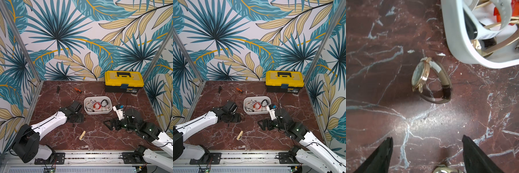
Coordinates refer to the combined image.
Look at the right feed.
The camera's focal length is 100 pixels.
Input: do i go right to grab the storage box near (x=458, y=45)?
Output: Yes.
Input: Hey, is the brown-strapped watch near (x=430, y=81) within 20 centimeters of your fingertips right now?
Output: Yes.
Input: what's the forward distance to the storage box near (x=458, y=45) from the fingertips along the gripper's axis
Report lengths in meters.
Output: 0.06 meters along the approach axis.
